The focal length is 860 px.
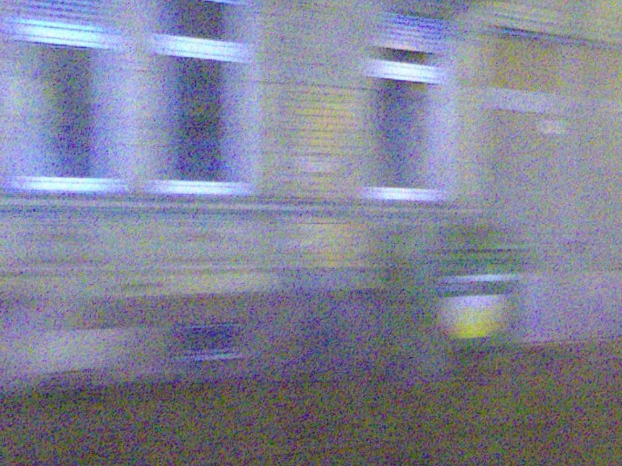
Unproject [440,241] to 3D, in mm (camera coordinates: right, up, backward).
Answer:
(1237, -77, -8148)

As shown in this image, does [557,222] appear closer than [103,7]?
No

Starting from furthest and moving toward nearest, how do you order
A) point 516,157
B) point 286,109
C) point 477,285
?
point 516,157 > point 286,109 > point 477,285

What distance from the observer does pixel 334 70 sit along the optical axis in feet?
30.0

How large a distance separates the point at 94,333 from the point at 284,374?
69.4 inches

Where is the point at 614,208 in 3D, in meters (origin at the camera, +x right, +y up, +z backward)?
(3.94, 0.30, -10.70)

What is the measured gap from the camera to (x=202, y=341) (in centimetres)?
873

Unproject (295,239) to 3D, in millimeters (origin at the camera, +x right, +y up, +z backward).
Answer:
(-128, -60, -9017)

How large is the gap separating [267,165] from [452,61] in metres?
2.44

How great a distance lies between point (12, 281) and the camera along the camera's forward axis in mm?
8183

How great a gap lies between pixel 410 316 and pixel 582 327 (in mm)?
3270

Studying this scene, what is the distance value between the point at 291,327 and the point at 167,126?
237cm

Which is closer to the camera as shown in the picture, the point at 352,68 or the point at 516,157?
the point at 352,68

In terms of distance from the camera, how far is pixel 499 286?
843 centimetres

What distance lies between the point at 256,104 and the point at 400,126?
1949 millimetres

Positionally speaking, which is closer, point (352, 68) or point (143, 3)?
point (143, 3)

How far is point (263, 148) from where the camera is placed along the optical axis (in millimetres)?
8917

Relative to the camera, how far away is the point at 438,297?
816 centimetres

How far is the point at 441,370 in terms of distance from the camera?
8.54 metres

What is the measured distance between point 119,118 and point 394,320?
318 cm

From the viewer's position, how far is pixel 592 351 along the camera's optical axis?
9.58 m

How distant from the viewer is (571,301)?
10.5 meters

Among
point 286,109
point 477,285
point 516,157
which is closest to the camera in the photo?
point 477,285
